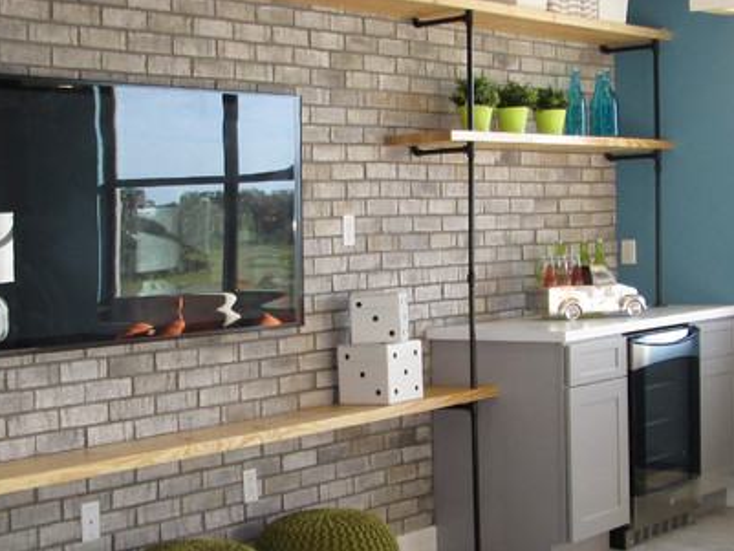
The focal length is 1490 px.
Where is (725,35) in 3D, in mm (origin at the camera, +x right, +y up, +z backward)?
(1555, 1038, -6530)

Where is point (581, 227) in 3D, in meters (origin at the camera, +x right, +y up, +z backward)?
(0.94, 0.21, -6.56)

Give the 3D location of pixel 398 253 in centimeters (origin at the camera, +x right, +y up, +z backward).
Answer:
(11, 8, -547)

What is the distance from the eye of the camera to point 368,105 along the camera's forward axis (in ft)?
17.5

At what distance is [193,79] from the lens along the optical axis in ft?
15.1

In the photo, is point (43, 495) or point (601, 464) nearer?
point (43, 495)

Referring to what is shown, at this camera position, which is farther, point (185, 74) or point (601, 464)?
point (601, 464)

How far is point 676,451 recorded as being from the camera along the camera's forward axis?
19.6 feet

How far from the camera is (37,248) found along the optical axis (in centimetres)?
402

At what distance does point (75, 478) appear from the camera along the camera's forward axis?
387cm

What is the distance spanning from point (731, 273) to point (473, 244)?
5.35 feet

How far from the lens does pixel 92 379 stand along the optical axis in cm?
429

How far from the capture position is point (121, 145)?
4.25m

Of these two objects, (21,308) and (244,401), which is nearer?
(21,308)

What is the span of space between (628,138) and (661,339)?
1105 millimetres

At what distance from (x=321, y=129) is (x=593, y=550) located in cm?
188

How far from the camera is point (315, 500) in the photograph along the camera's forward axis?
5104mm

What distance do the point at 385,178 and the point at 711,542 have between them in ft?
6.21

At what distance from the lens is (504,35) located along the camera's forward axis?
19.9 ft

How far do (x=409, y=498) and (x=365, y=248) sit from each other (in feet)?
3.16

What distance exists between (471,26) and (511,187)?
3.01 ft
